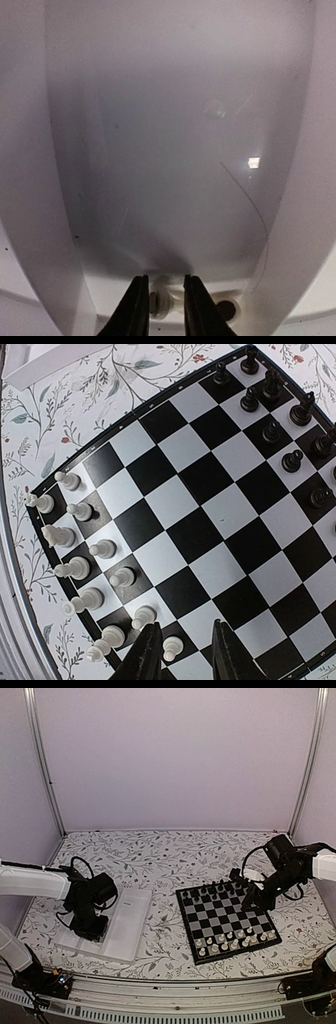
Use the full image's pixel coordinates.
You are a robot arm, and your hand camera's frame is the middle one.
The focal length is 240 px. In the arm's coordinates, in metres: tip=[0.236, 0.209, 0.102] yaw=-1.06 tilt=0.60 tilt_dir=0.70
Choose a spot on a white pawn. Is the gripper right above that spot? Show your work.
White pawn: at (172, 648)
Spot straight below the gripper: (198, 595)
Error right in the picture ≈ -0.020 m
Error up in the picture ≈ -0.042 m
Picture right, in the arm's axes = (cos(yaw), sin(yaw)) = (cos(-1.06), sin(-1.06)) = (0.489, -0.872)
Picture up, in the arm's axes = (-sin(yaw), cos(yaw)) = (0.872, 0.489)
Move = error right × picture right + error up × picture up = -0.020 × (0.489, -0.872) + (-0.042) × (0.872, 0.489) = (-0.046, -0.003) m
Goal = tip + move = (0.236, 0.209) + (-0.046, -0.003) = (0.190, 0.206) m
Length of the move = √((-0.046)² + (-0.003)²) = 0.046 m
Lined up (within 0.02 m)? 0.046 ≥ 0.02, so no
